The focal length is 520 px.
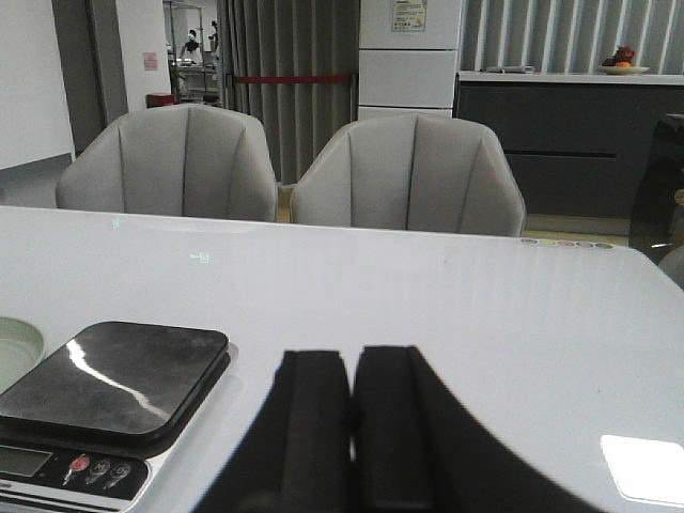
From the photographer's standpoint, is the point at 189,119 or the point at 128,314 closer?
the point at 128,314

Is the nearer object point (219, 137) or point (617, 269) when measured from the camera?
point (617, 269)

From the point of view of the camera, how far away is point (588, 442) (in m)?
0.403

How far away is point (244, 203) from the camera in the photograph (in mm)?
1146

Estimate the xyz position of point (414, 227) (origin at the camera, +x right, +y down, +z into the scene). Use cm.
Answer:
(16.7, -3.8, 116.9)

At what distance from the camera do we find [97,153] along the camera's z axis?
46.38 inches

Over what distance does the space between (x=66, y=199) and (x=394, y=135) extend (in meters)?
0.724

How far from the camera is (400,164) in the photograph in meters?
1.172

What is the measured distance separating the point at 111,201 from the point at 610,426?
1091 mm

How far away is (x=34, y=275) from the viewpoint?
0.693 m

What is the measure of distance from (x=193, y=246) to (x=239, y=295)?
0.671ft

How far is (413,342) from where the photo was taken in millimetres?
539

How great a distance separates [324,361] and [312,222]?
101.3 cm

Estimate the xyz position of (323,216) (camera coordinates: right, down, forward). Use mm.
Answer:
(-34, -60, 1133)

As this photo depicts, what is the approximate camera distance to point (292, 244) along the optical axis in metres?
0.817

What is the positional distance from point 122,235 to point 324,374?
2.681ft

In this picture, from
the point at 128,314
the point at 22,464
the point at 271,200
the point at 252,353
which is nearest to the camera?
the point at 22,464

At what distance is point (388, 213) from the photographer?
1.174 meters

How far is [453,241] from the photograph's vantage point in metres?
0.840

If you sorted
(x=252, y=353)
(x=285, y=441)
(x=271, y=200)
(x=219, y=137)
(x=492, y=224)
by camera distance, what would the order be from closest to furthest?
1. (x=285, y=441)
2. (x=252, y=353)
3. (x=492, y=224)
4. (x=271, y=200)
5. (x=219, y=137)

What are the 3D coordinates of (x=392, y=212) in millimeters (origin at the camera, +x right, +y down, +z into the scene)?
(120, -71, 1175)

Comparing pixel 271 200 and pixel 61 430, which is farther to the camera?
pixel 271 200

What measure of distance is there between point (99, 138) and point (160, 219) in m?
0.404
